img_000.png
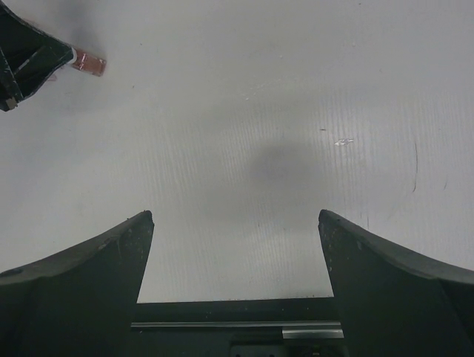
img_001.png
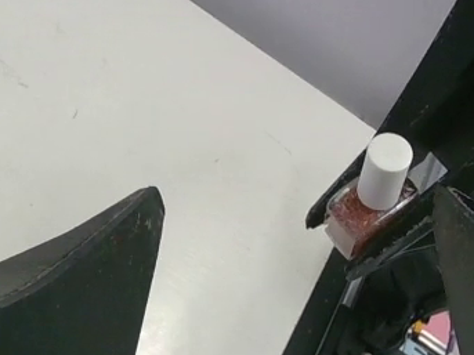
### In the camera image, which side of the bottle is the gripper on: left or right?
left

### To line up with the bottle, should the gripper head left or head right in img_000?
left

